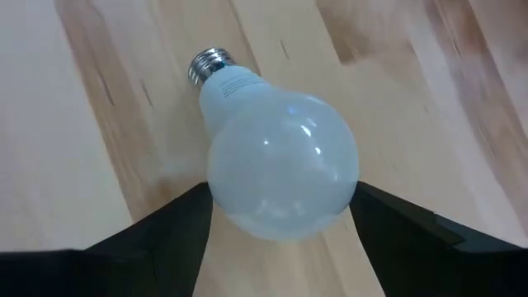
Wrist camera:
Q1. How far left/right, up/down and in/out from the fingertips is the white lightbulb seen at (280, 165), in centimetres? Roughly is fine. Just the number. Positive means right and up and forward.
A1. +0, +2, -2

